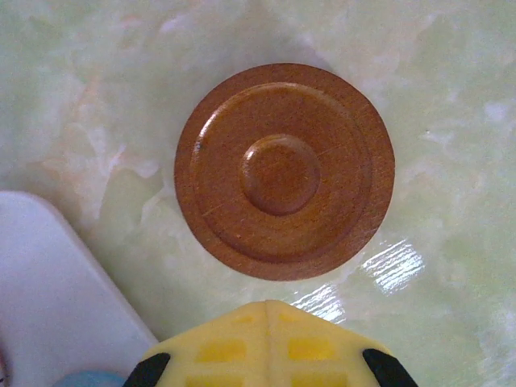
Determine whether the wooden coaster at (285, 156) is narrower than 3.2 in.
no

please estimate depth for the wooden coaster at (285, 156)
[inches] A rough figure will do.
6

